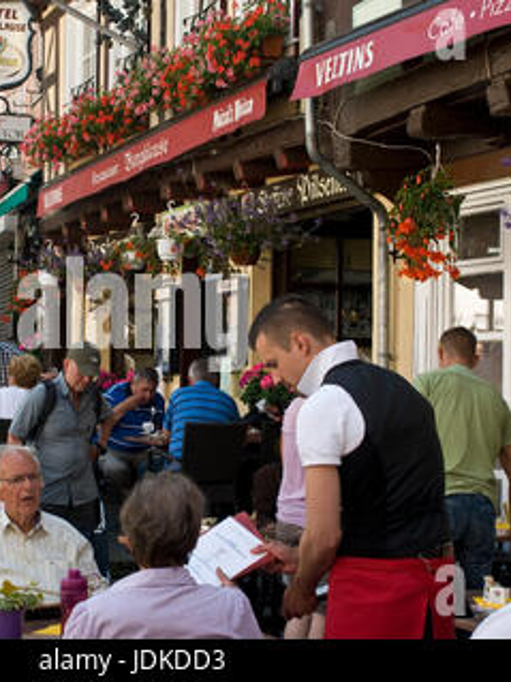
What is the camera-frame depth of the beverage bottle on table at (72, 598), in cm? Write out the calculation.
Edge pixels: (78, 569), (63, 629)
Real span parallel to the image plane ≈ 20.3 cm
Span in pixels = √((78 - 63)² + (629 - 569)²) = 62 px
Focal length ≈ 1330 px
Depth = focal length × real span / span in pixels = 1330 × 20.3 / 62 = 435.5 cm
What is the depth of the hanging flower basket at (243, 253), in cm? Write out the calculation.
Edge pixels: (229, 254), (261, 254)
Real span parallel to the image plane ≈ 29.6 cm
Span in pixels = 261 - 229 = 32 px
Depth = focal length × real span / span in pixels = 1330 × 29.6 / 32 = 1230.2 cm
